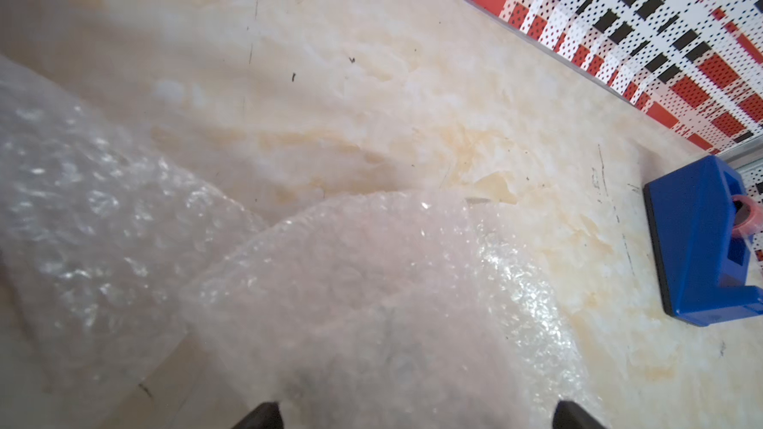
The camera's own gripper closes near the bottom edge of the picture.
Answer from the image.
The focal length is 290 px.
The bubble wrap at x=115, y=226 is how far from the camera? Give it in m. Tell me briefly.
Close to 0.090 metres.
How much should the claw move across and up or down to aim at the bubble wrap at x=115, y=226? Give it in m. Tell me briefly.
Move the gripper 0.093 metres left and 0.055 metres up.
